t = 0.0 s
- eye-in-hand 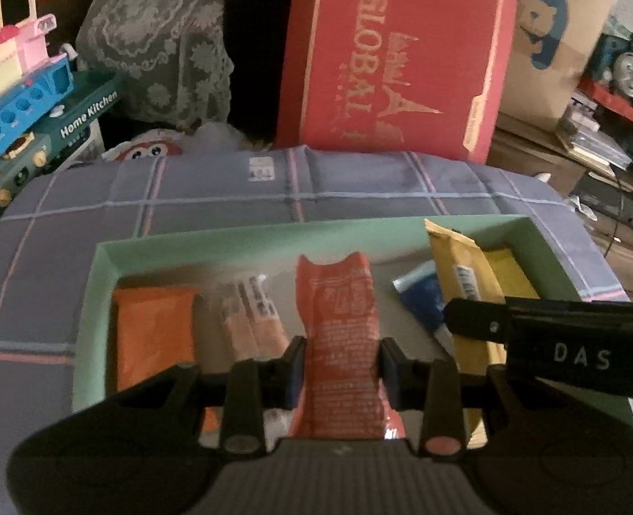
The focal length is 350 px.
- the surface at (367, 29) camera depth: 15.9 inches
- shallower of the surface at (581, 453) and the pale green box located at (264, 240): The surface at (581, 453)
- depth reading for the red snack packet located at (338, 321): 5.9 inches
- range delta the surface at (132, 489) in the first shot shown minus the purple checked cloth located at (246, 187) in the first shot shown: -12.2 inches
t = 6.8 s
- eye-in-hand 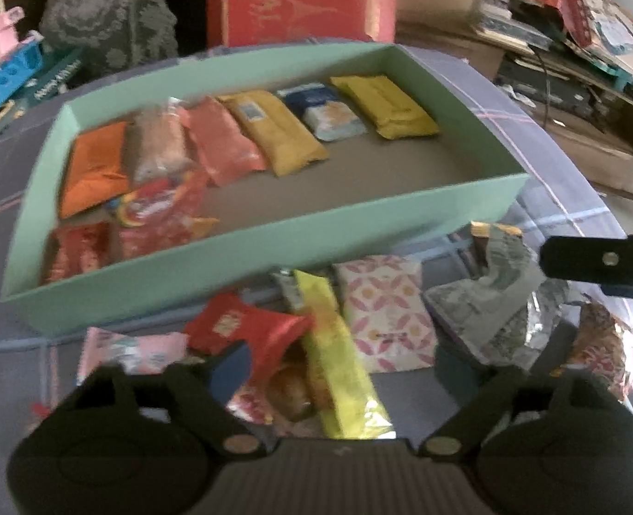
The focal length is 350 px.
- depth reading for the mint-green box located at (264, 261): 8.2 inches
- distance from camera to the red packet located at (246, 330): 7.2 inches
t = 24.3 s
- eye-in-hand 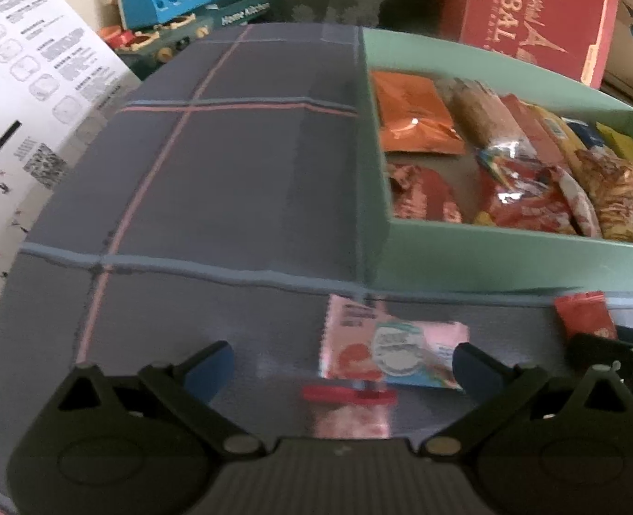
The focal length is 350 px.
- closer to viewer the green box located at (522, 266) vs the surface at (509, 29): The green box located at (522, 266)
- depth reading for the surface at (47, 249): 7.5 inches
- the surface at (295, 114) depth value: 10.8 inches
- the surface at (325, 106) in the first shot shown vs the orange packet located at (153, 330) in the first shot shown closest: The orange packet located at (153, 330) in the first shot shown
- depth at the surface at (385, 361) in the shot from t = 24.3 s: 6.1 inches
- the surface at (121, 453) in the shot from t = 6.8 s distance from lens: 2.0 inches
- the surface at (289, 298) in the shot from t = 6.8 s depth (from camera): 7.9 inches
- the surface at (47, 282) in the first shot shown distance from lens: 10.0 inches
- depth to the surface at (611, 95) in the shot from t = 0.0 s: 16.8 inches
